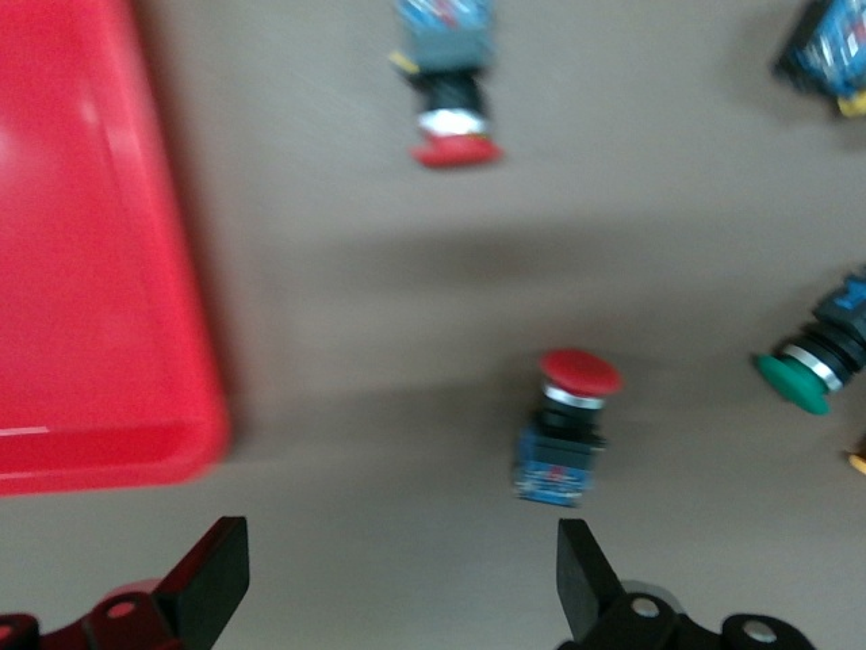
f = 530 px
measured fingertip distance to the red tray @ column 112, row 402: 21.5cm
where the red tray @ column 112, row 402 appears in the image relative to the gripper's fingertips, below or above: above
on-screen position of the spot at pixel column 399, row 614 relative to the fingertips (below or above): below
